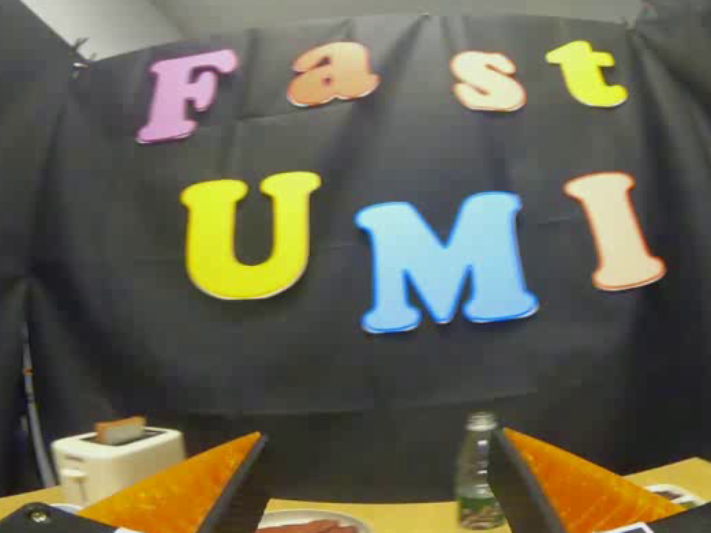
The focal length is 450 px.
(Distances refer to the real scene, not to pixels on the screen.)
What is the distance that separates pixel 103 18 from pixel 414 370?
198.8cm

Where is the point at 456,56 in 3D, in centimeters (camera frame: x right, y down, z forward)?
(23.9, -59.1, 96.5)

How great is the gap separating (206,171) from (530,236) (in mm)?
699

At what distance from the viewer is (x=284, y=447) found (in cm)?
75.1

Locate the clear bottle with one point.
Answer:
[478,491]

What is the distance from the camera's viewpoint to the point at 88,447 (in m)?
0.456

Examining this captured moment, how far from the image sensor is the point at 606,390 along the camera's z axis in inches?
28.38

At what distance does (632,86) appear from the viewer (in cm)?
90.3

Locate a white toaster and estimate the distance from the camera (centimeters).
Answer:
(115, 458), 43.8 centimeters

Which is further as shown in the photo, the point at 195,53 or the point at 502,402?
the point at 195,53

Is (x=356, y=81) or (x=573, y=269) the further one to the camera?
(x=356, y=81)

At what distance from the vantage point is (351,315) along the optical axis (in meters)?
0.811

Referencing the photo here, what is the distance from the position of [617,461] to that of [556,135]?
0.797 meters

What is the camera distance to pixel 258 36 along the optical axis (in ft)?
3.462

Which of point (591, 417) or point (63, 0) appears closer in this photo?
point (591, 417)

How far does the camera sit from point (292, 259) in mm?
853

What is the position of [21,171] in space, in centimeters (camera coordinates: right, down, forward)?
(-84.2, -26.7, 86.4)

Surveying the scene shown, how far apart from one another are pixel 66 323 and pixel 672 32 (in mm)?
1822

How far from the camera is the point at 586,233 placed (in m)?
0.809
